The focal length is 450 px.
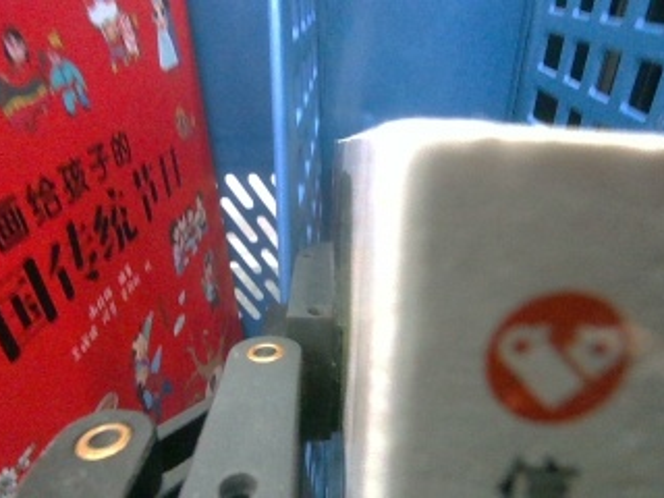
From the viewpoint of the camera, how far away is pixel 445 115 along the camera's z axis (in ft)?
0.636

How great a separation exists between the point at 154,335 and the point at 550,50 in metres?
0.171

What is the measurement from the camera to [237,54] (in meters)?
0.181

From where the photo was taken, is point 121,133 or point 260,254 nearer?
point 121,133

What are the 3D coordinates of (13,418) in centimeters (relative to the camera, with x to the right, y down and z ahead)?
(-6.5, 3.5, 9.1)

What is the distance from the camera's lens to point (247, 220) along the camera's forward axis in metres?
0.221

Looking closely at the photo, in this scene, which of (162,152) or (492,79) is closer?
(162,152)

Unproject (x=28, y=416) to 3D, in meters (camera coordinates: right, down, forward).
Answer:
(-0.065, 0.036, 0.095)

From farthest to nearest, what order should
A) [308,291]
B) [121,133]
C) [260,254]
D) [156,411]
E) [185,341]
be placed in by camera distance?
[260,254]
[185,341]
[156,411]
[121,133]
[308,291]

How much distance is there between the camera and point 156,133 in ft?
0.488

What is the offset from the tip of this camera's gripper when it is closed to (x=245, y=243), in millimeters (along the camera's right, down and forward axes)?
(-51, -9, 115)

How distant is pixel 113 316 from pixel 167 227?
0.139 ft

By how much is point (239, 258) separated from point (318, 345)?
16.5 centimetres

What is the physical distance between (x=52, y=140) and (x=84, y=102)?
16mm

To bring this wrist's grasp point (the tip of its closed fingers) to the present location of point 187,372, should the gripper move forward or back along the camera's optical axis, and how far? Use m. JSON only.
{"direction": "forward", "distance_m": 0.065}

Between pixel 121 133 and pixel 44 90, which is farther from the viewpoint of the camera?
pixel 121 133

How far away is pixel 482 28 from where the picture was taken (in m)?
0.177

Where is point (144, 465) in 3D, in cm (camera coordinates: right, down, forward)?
(-2.1, 2.4, 5.0)

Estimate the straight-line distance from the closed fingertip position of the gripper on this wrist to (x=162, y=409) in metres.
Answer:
0.093

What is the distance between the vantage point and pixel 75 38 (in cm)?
10.7

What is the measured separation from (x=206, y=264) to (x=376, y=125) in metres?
0.096

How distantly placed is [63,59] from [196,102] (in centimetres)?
8.1

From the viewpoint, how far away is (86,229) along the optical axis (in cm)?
11.3

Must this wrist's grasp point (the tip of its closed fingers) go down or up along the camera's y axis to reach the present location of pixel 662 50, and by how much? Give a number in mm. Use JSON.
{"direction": "up", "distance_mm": 54}

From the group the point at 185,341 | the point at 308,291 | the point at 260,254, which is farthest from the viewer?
the point at 260,254

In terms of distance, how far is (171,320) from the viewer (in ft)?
0.535

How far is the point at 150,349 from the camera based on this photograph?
147 mm
